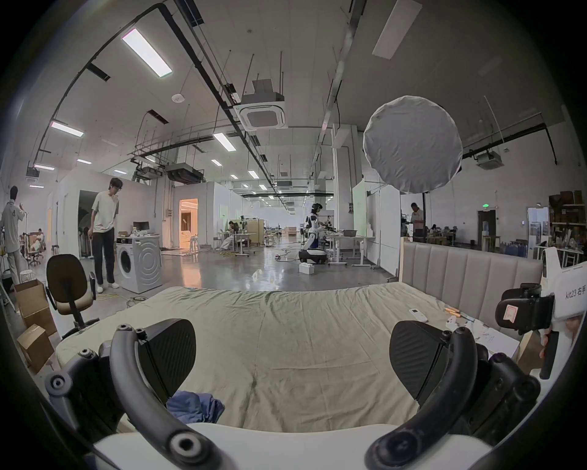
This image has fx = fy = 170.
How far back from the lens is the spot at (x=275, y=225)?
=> I'd say 25.7 ft.
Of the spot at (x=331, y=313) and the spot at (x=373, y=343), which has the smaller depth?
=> It's the spot at (x=373, y=343).
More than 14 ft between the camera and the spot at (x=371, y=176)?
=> Yep.
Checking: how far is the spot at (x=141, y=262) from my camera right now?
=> Roughly 6.2 ft.
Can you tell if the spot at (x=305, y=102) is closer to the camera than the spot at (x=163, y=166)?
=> Yep.
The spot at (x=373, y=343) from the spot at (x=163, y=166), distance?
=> My estimate is 27.2 ft.
